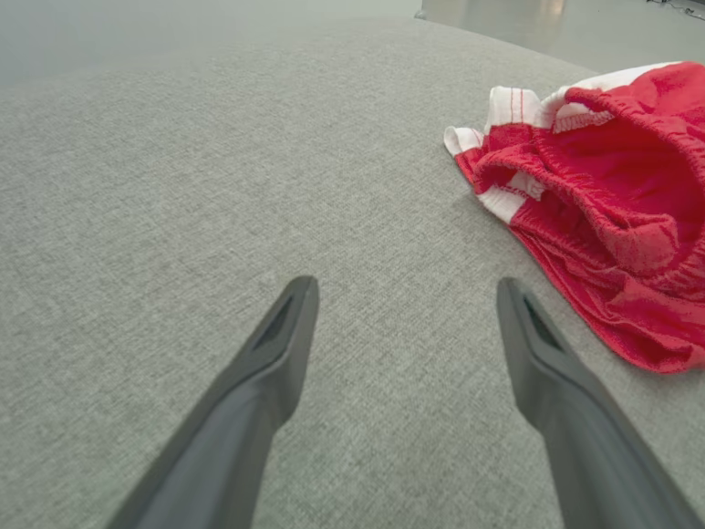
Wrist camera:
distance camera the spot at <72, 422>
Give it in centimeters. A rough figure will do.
12 centimeters
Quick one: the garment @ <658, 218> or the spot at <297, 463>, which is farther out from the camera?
The garment @ <658, 218>
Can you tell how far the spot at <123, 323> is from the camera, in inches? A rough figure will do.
5 inches
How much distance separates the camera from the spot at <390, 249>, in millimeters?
175 millimeters
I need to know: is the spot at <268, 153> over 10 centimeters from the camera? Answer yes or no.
Yes
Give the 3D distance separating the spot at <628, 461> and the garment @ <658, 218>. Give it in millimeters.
125 millimeters
